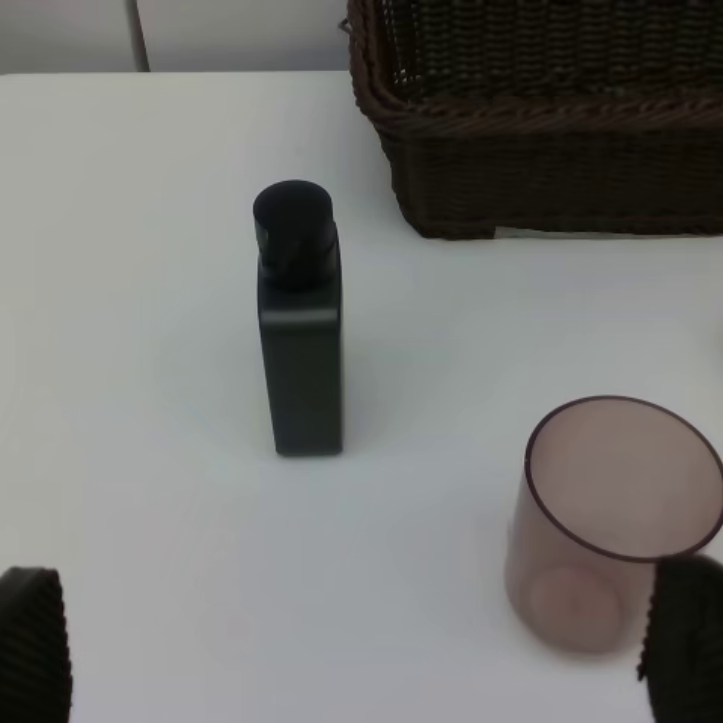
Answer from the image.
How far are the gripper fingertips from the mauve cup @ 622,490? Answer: 254 mm
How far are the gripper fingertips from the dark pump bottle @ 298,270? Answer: 235 mm
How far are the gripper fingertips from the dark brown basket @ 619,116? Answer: 378 mm
